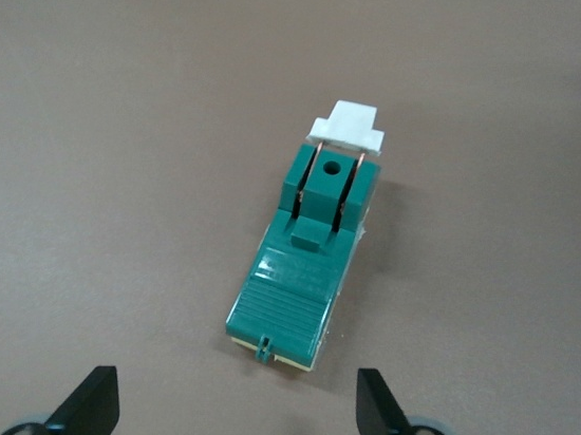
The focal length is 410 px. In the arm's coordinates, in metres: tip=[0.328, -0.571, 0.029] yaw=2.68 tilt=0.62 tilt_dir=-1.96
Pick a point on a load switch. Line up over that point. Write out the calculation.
Load switch: at (307, 258)
Going straight down, the gripper lands at: (247, 406)
Gap right in the image ≈ 0.033 m
Gap up in the image ≈ 0.063 m
Image right, in the arm's axes = (cos(yaw), sin(yaw)) = (cos(2.68), sin(2.68)) = (-0.895, 0.445)
Image up, in the arm's axes = (-sin(yaw), cos(yaw)) = (-0.445, -0.895)
Move = gap right × image right + gap up × image up = 0.033 × (-0.895, 0.445) + 0.063 × (-0.445, -0.895) = (-0.058, -0.042) m
Target = tip + move = (0.328, -0.571) + (-0.058, -0.042) = (0.270, -0.613) m
Distance to move = √((-0.058)² + (-0.042)²) = 0.072 m
Already lined up (within 0.02 m)? 0.072 ≥ 0.02, so no
